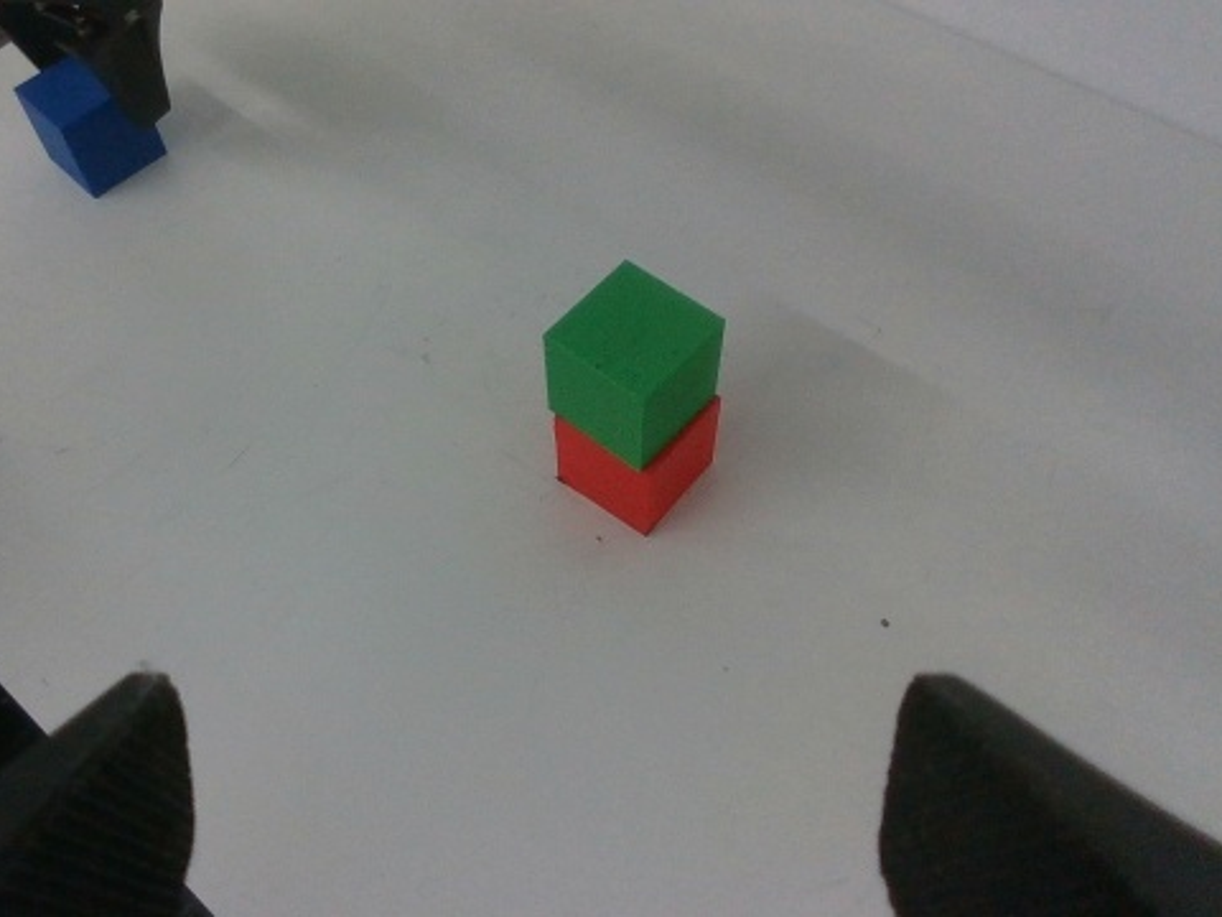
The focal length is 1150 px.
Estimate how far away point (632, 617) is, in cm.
47.7
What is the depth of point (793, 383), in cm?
53.6
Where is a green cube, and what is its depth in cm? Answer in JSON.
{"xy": [635, 345], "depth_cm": 43.1}
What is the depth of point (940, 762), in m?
0.10
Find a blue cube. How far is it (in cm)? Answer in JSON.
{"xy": [103, 149], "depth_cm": 62.8}
